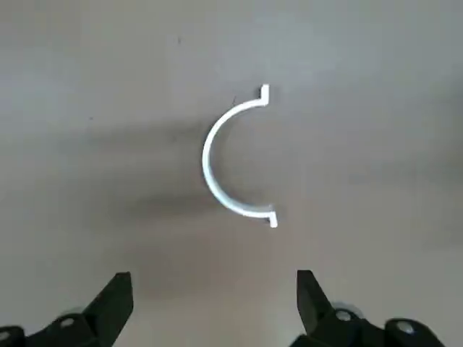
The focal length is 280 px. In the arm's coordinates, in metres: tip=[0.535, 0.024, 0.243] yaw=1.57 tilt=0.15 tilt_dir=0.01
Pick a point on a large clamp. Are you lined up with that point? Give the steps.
Large clamp: pixel (207, 160)
Where the gripper would land: (226, 168)
Gap right in the image ≈ -0.025 m
Gap up in the image ≈ 0.014 m
Image right, in the arm's axes = (cos(yaw), sin(yaw)) = (cos(1.57), sin(1.57)) = (0.001, 1.000)
Image up, in the arm's axes = (-sin(yaw), cos(yaw)) = (-1.000, 0.001)
Move = gap right * image right + gap up * image up = -0.025 * (0.001, 1.000) + 0.014 * (-1.000, 0.001) = (-0.014, -0.025) m
Goal = tip + move = (0.535, 0.024) + (-0.014, -0.025) = (0.521, -0.001) m
Length of the move = sqrt((-0.014)^2 + (-0.025)^2) = 0.029 m
Lined up (within 0.02 m)? 0.029 >= 0.02, so no
